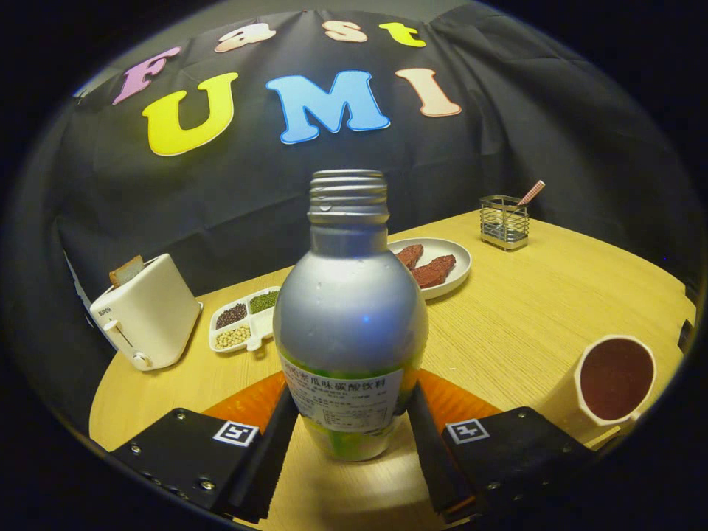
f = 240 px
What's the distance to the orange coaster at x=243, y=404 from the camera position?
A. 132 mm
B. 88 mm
B
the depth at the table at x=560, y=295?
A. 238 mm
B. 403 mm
A
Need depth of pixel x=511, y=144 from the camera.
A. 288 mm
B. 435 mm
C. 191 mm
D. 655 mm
D
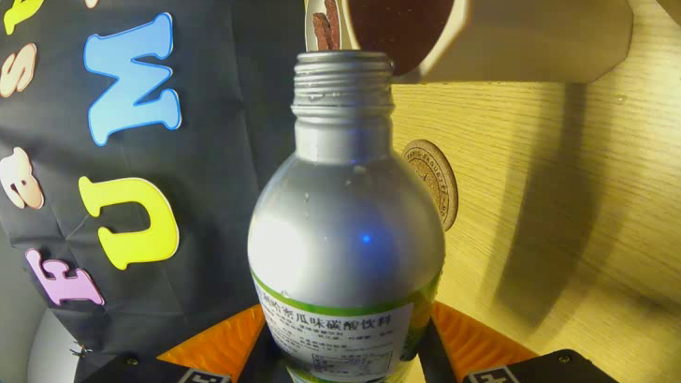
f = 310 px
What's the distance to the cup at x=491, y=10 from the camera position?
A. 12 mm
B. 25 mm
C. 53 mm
C
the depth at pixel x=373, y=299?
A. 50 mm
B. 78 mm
B
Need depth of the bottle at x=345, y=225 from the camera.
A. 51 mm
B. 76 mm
B
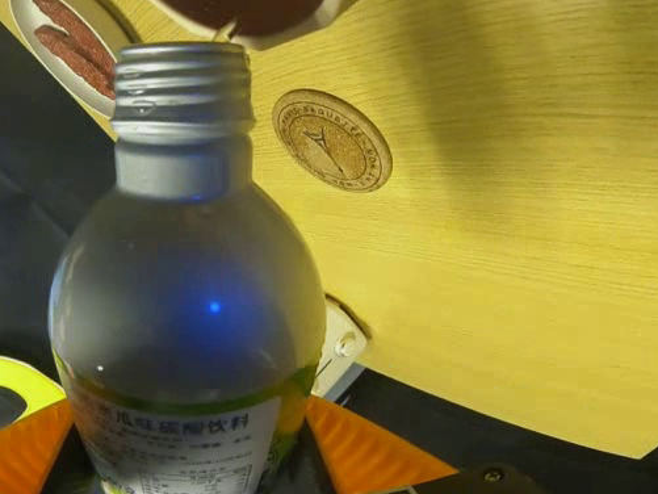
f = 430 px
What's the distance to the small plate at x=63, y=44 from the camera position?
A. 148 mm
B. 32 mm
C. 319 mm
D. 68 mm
C
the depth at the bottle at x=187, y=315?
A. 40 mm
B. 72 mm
B
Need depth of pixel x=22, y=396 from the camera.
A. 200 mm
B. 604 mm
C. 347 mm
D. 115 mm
B
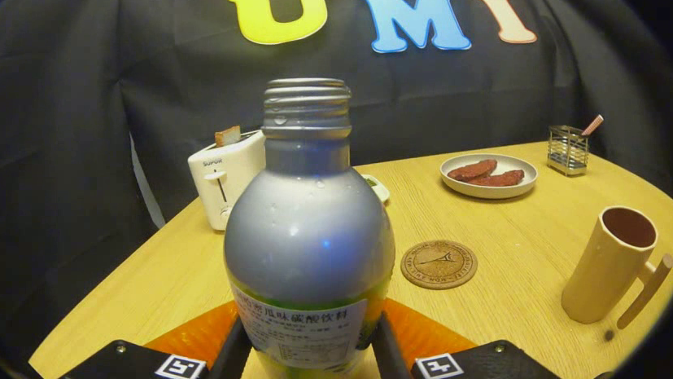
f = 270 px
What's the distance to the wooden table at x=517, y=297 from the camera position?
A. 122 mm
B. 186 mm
B
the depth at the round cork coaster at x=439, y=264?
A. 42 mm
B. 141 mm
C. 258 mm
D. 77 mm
C
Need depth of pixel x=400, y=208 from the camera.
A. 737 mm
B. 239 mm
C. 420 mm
C
